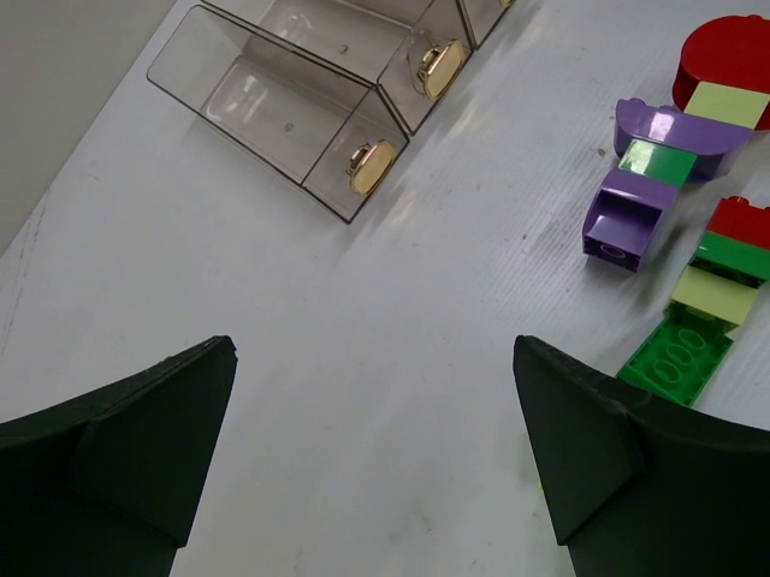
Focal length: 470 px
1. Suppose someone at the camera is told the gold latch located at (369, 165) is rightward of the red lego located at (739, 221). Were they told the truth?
No
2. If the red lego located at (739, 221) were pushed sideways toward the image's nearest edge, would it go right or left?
Right
